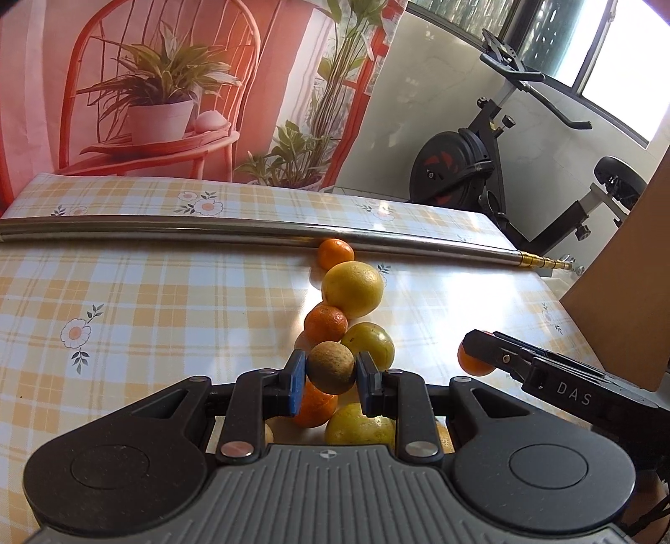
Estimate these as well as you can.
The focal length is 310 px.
**With +z pointing forward from the camera, does the lemon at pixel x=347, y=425 have the greater z coordinate compared with the yellow fruit at pixel x=352, y=286?**
No.

**If the items were listed from top to bottom as they appear in the image, would the lemon come after the yellow fruit at pixel x=352, y=286?**
Yes.

**If a portrait-mode effect kept the foreground crisp and blurred the background, which of the yellow fruit at pixel x=352, y=286 or the round brownish-green fruit at pixel x=331, y=373 would end up blurrier?**
The yellow fruit.

